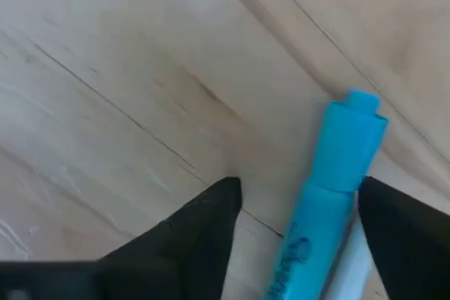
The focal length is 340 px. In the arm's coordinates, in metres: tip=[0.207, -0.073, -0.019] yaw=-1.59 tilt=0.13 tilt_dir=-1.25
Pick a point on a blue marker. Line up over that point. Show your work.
Blue marker: at (330, 200)
Where the gripper would land: (295, 187)
Offset right in the image ≈ 0.008 m
Offset up in the image ≈ 0.001 m
Image right, in the arm's axes = (cos(yaw), sin(yaw)) = (cos(-1.59), sin(-1.59)) = (-0.019, -1.000)
Image up, in the arm's axes = (-sin(yaw), cos(yaw)) = (1.000, -0.019)
Move = offset right × image right + offset up × image up = 0.008 × (-0.019, -1.000) + 0.001 × (1.000, -0.019) = (0.001, -0.008) m
Goal = tip + move = (0.207, -0.073) + (0.001, -0.008) = (0.208, -0.081) m
Distance to move = √(0.001² + (-0.008)²) = 0.008 m
Lined up already (within 0.02 m)? 0.008 < 0.02, so yes
